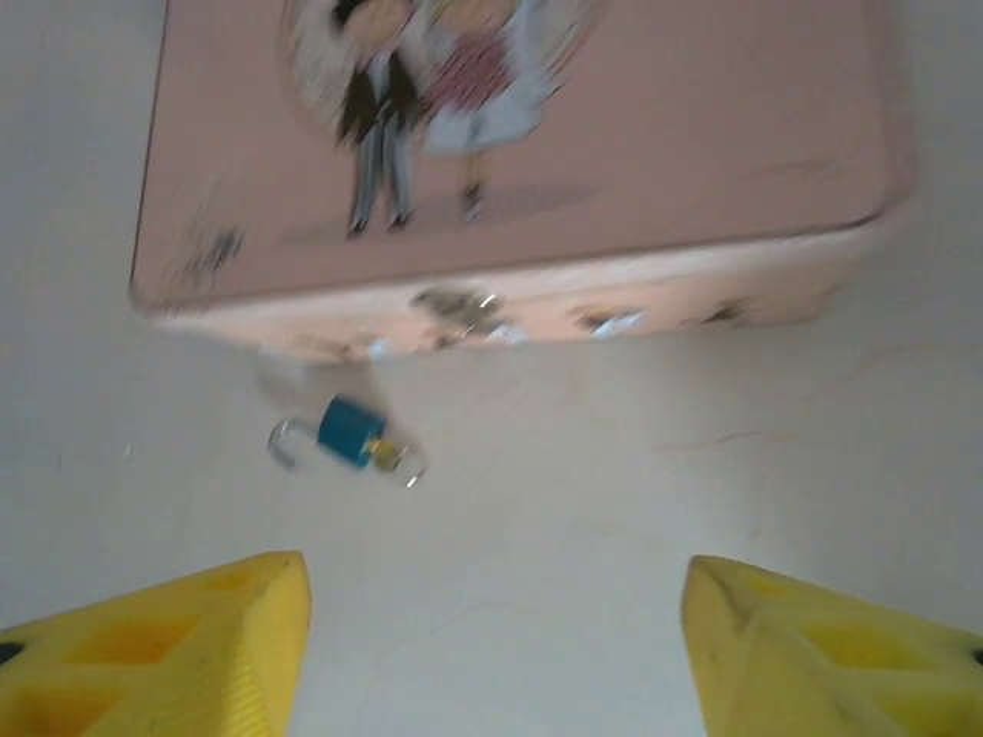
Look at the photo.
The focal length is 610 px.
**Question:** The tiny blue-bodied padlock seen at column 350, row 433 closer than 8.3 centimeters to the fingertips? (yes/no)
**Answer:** no

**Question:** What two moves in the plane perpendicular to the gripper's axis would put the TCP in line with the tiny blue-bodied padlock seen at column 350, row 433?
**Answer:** left 6.1 centimeters, down 6.8 centimeters

